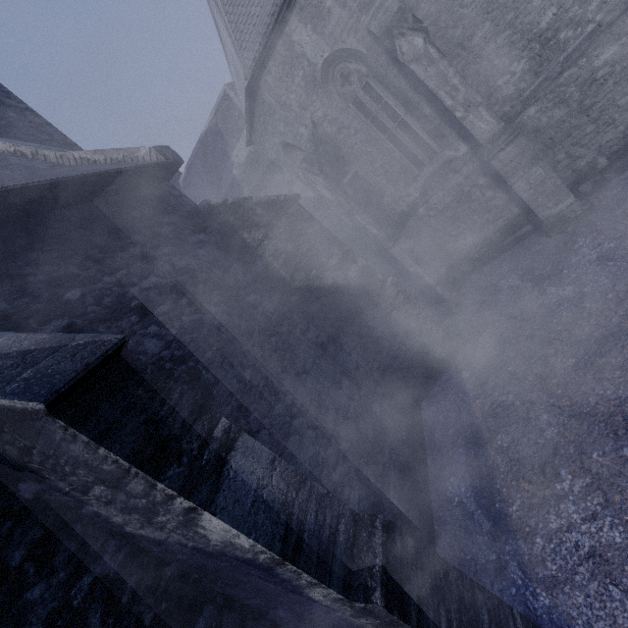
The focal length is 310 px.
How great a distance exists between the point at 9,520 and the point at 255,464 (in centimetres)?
172

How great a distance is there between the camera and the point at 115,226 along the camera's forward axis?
14.8 ft

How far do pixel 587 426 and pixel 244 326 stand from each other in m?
4.80

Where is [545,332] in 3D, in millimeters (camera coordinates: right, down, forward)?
(4010, 315, 5449)

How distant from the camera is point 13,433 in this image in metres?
1.99

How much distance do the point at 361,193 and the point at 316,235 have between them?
2962mm

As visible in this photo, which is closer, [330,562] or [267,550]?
[267,550]

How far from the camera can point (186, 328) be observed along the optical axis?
13.7 ft

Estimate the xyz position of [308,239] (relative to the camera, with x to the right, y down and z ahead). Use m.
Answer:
(-0.11, -1.44, 6.12)

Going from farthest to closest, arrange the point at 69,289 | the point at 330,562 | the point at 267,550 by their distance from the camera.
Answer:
the point at 69,289 → the point at 330,562 → the point at 267,550

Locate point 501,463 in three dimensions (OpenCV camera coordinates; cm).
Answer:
(273, 217, 456)

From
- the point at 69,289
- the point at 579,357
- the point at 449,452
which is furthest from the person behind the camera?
the point at 449,452

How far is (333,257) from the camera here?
20.5 feet

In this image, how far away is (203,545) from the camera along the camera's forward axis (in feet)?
7.45

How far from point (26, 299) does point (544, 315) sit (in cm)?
752

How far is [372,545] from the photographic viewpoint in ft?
8.13

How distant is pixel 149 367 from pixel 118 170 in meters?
3.61

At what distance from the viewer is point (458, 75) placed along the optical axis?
5.93 m

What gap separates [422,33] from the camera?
18.8 feet

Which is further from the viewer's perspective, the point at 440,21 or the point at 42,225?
the point at 440,21

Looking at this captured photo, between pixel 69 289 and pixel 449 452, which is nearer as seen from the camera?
pixel 69 289

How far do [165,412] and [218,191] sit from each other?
51.6 ft

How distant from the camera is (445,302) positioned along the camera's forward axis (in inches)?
348
